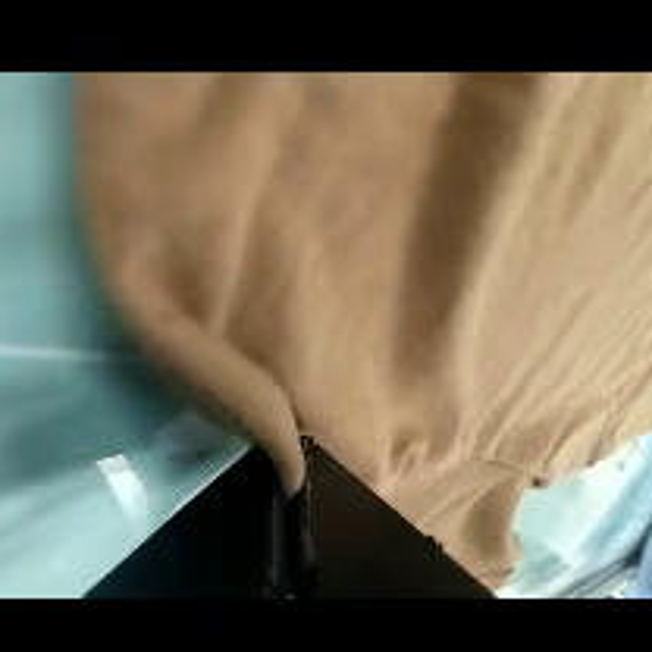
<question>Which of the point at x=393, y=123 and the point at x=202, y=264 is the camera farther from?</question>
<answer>the point at x=393, y=123</answer>
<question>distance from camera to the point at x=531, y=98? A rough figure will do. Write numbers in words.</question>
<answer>one hundred ninety millimetres</answer>
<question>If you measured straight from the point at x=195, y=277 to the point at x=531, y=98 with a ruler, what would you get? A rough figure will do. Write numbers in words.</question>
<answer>one hundred one millimetres</answer>
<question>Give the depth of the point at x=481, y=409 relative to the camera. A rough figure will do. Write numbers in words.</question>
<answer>two hundred seventy-eight millimetres</answer>
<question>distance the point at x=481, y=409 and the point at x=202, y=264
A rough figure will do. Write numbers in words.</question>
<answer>one hundred sixty-three millimetres</answer>
